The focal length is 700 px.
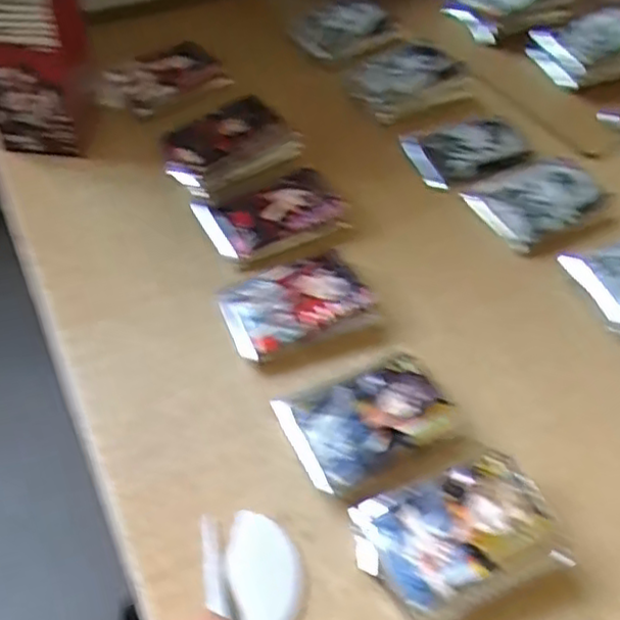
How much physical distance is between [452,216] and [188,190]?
0.649ft

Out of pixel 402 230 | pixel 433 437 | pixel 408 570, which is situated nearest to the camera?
pixel 408 570

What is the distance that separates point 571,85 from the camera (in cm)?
61.7

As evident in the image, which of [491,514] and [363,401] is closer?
[491,514]

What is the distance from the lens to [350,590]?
364 millimetres

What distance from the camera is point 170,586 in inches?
14.13

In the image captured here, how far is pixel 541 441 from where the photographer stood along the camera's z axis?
1.395ft

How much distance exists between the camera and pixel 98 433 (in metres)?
0.403

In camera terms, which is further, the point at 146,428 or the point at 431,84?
the point at 431,84

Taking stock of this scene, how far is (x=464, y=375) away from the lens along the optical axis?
44.2cm

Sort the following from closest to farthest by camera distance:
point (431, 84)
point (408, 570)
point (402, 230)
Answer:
point (408, 570), point (402, 230), point (431, 84)

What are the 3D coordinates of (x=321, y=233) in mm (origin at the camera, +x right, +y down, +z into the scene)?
(8, -53, 488)

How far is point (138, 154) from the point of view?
1.709 ft

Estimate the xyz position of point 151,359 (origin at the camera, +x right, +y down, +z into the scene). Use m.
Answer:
(-0.098, 0.030, 0.430)

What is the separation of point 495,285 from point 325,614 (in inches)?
9.94

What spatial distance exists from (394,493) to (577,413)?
0.138m

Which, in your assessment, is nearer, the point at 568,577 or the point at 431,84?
the point at 568,577

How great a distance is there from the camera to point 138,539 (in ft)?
1.207

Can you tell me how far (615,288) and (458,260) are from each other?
0.104 m

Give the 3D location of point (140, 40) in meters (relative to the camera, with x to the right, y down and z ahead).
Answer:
(-0.140, -0.222, 0.571)

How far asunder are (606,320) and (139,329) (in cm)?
30.5

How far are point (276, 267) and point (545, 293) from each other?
7.42 inches

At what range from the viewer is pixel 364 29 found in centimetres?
62.1
